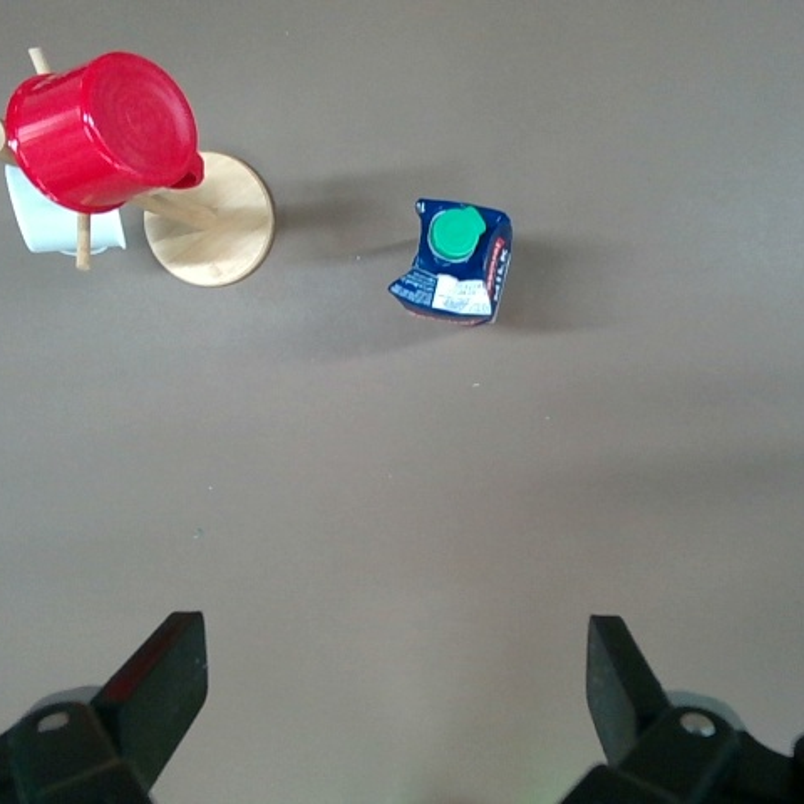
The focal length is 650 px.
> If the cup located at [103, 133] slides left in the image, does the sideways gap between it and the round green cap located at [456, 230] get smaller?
No
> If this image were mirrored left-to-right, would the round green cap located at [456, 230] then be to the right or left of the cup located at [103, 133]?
Left
